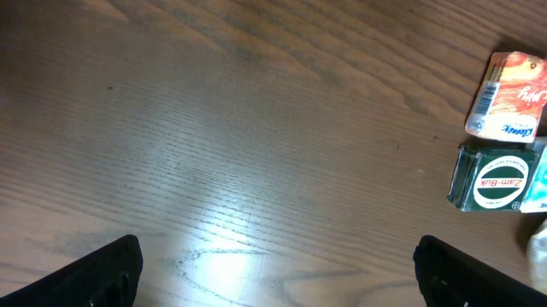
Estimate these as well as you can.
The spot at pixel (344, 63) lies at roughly 24.1 centimeters from the camera.
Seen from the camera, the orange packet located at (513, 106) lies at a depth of 23.6 centimeters.
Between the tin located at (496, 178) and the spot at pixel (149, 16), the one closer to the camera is the spot at pixel (149, 16).
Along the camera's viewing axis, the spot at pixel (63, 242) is 26.9 centimeters out.
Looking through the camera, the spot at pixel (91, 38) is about 21.8 centimeters away.
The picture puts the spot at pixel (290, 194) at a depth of 27.5 centimeters.
